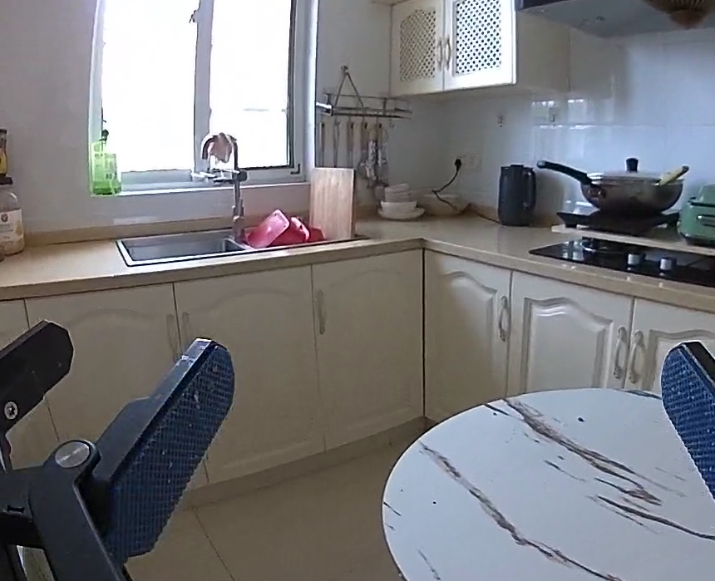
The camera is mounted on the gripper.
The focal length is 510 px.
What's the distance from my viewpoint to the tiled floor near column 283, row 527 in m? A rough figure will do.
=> About 1.5 m.
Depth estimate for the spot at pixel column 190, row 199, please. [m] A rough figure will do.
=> It's about 1.9 m away.
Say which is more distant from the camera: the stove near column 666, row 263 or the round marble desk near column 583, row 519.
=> The stove is farther.
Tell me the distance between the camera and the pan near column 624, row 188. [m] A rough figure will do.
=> 1.3 m, roughly.
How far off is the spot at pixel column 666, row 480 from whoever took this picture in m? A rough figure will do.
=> It's about 0.6 m away.
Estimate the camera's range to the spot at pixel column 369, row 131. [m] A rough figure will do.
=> The spot at pixel column 369, row 131 sits about 2.3 m away.
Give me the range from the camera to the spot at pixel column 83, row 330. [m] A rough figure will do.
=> Maybe 1.3 m.
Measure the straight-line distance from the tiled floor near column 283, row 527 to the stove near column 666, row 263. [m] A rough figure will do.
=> Around 1.4 m, point to point.
